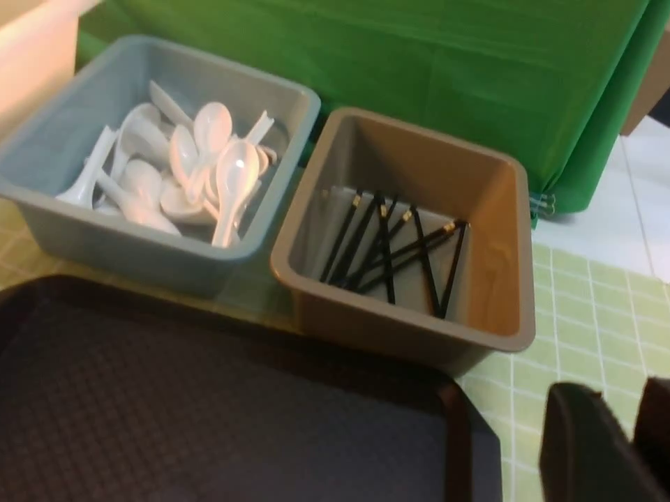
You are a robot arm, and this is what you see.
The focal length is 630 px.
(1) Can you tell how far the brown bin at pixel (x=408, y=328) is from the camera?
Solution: I'd estimate 511 mm.
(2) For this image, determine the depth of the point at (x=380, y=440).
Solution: That's 512 mm.
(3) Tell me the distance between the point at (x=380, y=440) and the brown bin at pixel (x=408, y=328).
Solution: Looks like 95 mm.
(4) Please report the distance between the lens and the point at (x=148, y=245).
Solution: 530 mm or so.
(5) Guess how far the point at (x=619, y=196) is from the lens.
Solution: Maybe 878 mm.
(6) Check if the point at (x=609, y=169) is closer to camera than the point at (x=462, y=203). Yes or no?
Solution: No
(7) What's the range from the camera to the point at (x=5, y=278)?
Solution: Around 573 mm.
